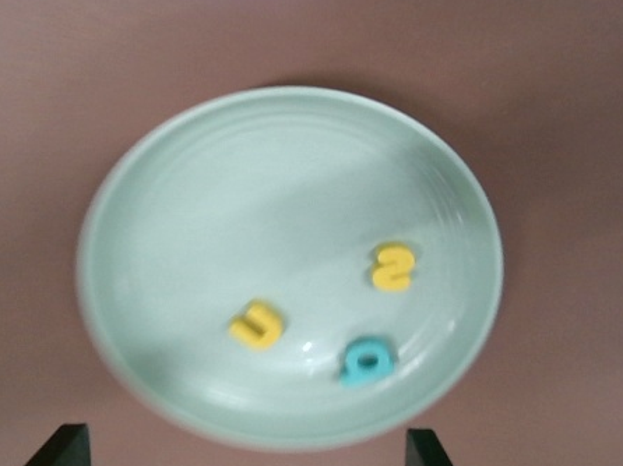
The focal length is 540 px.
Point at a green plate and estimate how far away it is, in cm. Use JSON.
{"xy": [264, 198], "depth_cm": 25.8}
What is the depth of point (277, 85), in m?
0.24
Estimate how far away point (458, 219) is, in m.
0.25
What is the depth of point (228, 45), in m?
0.23
